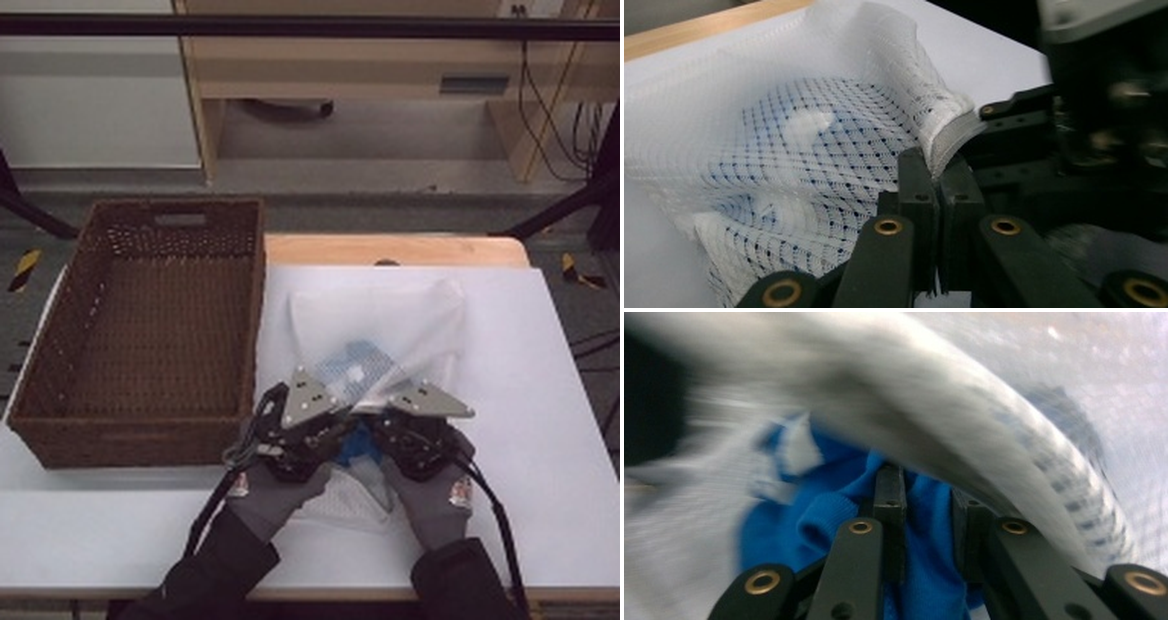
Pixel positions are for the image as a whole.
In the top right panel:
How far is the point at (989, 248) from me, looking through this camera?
2.6 in or so.
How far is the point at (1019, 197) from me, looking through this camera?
4.3 in or so.
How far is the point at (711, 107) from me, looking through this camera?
10.7 in or so.
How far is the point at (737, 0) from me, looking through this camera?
65.3 in or so.
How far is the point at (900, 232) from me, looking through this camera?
2.8 in or so.
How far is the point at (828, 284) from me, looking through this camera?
2.5 in or so.
